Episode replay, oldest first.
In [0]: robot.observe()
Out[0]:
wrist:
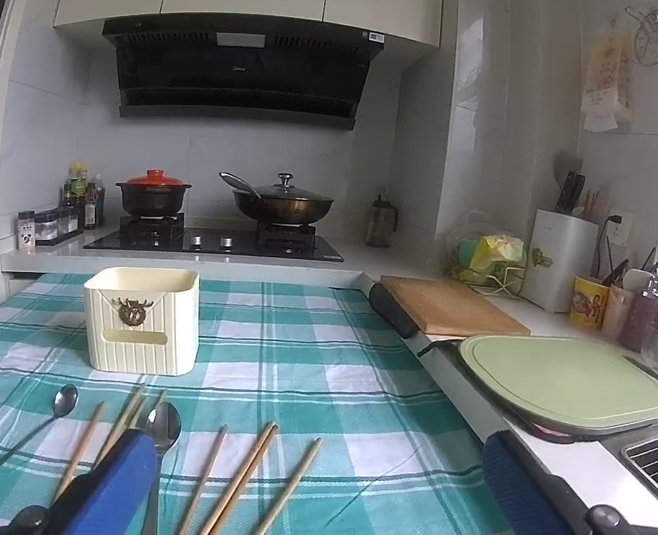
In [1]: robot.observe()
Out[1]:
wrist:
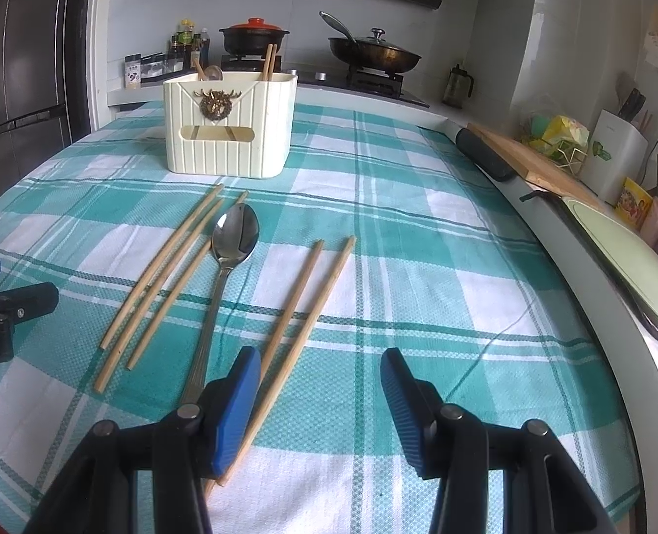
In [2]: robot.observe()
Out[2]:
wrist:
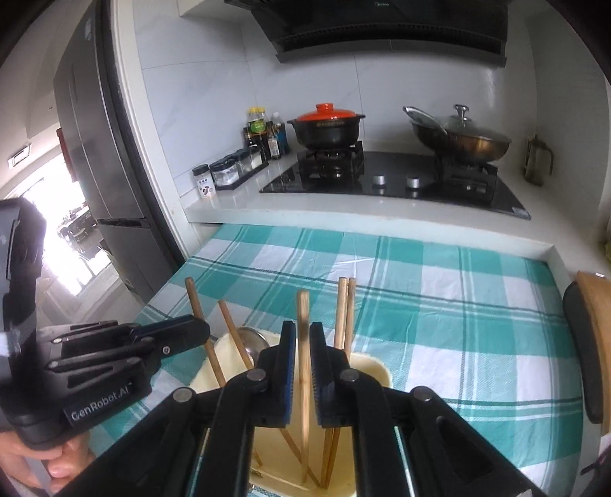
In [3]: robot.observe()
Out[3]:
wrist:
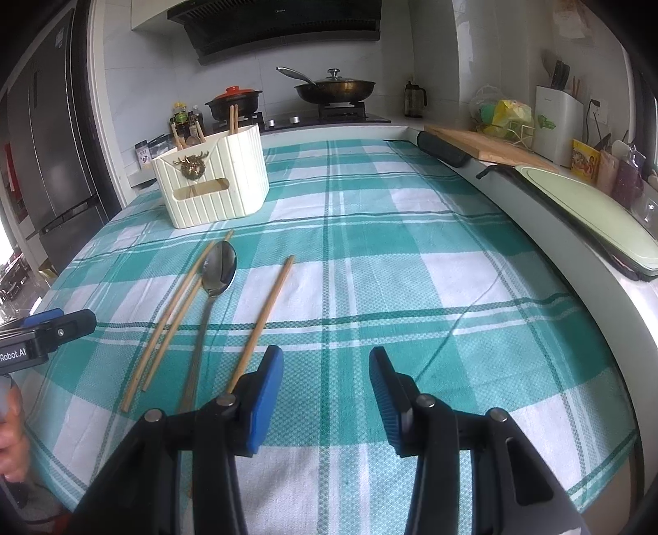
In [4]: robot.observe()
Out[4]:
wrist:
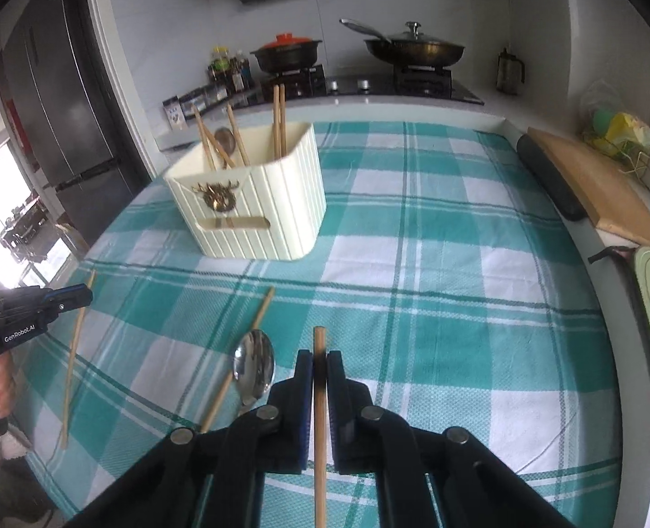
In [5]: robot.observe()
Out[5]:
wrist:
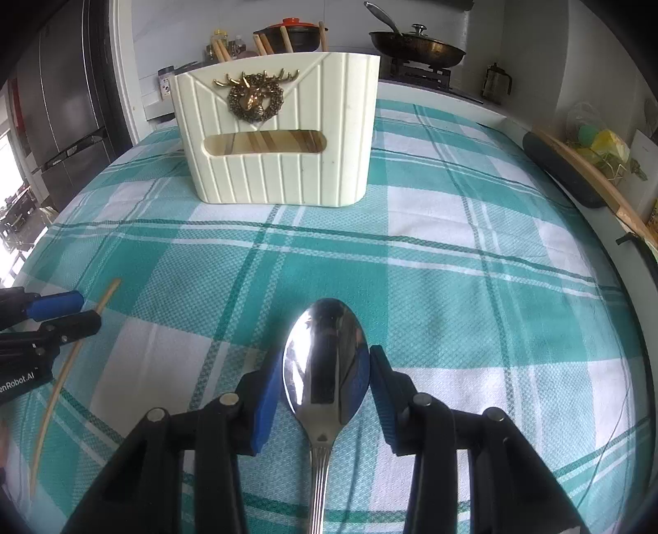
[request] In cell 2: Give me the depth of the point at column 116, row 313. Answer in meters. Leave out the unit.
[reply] 1.573
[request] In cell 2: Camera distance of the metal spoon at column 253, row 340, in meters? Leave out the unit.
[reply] 0.201
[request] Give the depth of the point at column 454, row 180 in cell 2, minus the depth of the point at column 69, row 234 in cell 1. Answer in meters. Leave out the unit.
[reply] 0.327
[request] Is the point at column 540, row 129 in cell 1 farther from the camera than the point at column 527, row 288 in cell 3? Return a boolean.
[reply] true
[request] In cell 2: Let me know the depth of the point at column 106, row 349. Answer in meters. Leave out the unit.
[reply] 0.109
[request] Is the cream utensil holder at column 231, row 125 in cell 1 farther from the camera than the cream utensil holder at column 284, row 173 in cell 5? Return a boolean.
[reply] true
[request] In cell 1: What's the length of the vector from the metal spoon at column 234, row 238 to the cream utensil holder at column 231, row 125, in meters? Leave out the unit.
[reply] 0.163
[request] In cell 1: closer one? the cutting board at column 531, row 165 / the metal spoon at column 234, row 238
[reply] metal spoon
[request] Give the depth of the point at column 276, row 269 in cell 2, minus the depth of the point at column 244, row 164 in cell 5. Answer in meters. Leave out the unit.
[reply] 0.305
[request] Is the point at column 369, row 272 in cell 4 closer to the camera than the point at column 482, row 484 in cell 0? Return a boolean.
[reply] true
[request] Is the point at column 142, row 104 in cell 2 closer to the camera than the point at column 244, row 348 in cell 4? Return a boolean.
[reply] false
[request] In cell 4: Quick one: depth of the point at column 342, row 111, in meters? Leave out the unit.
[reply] 0.611
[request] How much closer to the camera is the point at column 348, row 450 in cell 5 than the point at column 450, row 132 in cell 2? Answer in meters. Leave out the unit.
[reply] 0.355
